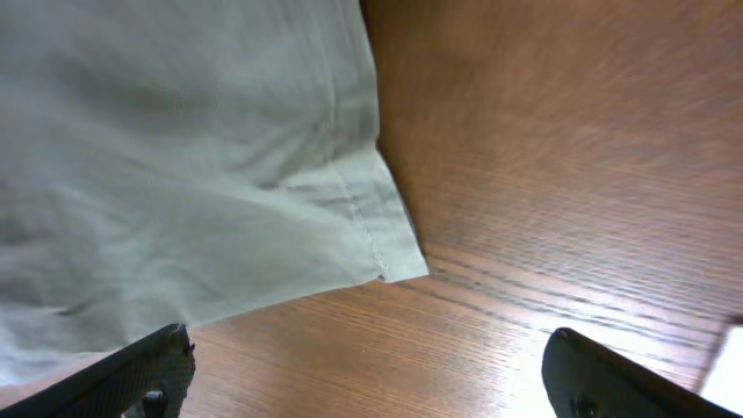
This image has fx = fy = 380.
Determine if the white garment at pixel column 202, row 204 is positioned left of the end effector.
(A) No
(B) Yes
B
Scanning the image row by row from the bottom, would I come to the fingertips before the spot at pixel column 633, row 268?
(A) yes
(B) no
A
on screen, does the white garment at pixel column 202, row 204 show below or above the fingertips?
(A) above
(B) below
A
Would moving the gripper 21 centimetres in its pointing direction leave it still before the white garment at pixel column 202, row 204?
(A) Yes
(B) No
B
